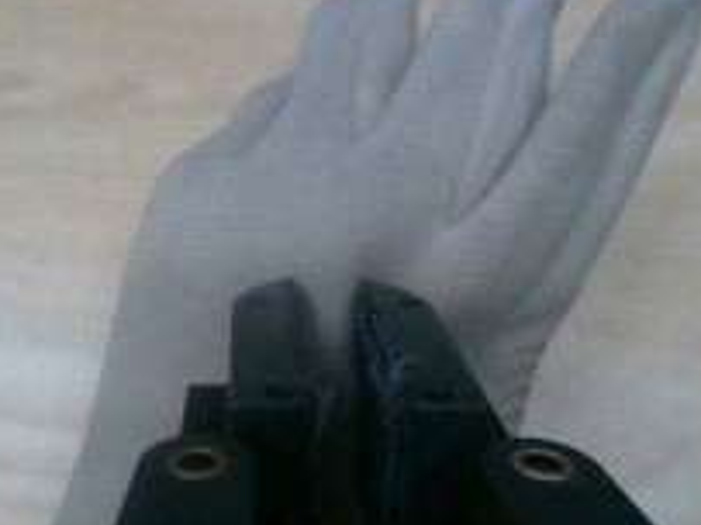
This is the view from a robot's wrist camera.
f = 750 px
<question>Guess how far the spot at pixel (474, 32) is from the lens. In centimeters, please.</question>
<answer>about 13.2 cm</answer>
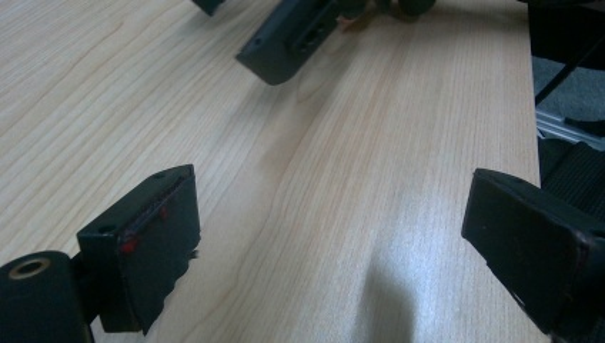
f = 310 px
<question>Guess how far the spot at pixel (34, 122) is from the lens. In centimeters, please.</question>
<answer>about 15.2 cm</answer>
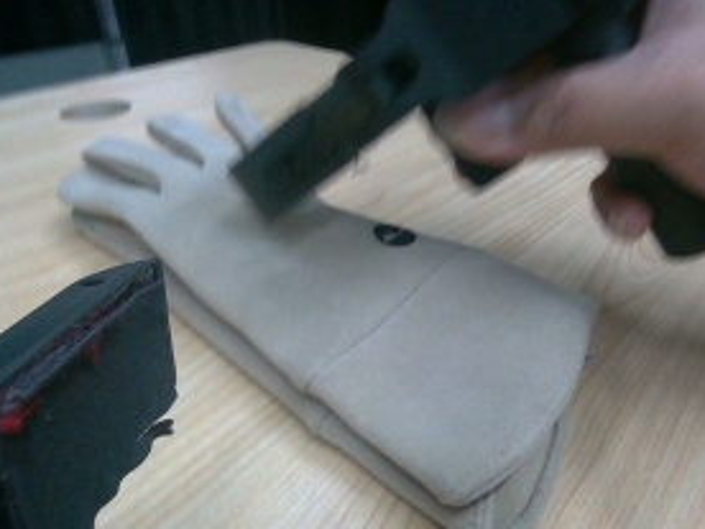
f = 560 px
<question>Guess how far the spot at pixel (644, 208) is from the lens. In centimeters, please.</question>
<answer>about 15.8 cm</answer>
